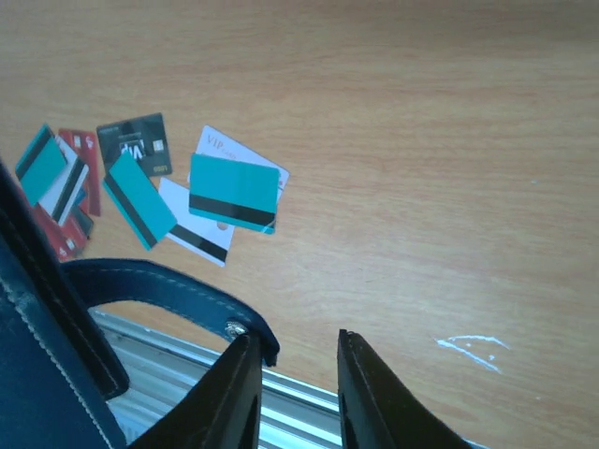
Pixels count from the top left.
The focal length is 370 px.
Would light from a torch held at the red card near (x=81, y=140) have to travel right or left across the picture to reach the teal card near (x=231, y=192)? Answer: right
Which direction in the picture, left or right, would the teal card near (x=231, y=192) travel if it were pushed directly toward the gripper? Answer: right
